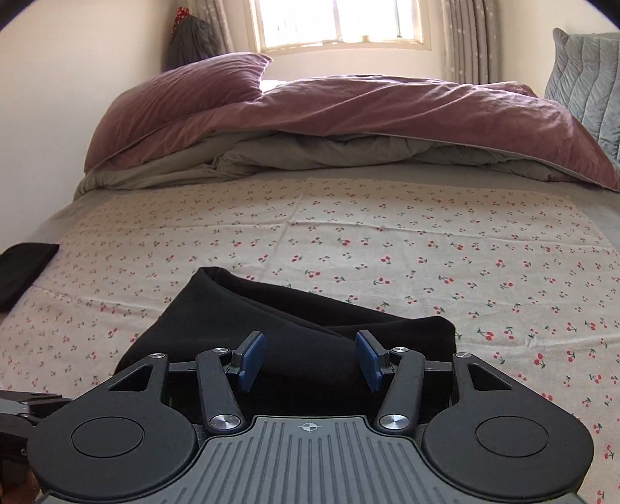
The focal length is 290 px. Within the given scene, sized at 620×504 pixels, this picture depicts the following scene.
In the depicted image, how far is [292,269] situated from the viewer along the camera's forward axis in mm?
353

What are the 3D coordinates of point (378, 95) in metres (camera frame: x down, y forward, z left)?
(-0.394, 0.563, -0.155)

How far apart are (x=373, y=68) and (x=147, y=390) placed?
2560 millimetres

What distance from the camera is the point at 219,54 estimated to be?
5.844ft

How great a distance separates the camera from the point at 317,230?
415 mm

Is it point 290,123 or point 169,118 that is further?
point 169,118

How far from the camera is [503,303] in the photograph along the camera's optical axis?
0.882 ft

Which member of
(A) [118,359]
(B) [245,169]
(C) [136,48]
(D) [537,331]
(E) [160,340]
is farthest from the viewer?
(C) [136,48]

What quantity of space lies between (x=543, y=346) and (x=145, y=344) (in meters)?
0.359

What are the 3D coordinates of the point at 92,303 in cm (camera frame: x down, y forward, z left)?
(5.3, 34.1, 32.7)

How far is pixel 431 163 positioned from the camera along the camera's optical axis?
24.13 inches

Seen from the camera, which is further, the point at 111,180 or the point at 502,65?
the point at 502,65

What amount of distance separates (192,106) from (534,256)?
0.826 meters

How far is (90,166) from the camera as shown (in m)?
0.761

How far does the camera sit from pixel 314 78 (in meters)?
0.638

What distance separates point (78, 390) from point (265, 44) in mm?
2723

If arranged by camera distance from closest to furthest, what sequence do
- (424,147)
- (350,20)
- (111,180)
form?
1. (424,147)
2. (111,180)
3. (350,20)

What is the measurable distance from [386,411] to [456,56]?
249.1 cm

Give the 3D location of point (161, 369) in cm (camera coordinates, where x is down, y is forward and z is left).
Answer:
(3.1, 7.6, 4.5)

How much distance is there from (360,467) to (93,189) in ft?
3.813

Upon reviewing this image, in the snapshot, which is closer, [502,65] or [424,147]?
[424,147]

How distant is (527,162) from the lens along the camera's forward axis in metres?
0.525

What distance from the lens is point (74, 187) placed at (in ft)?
4.064
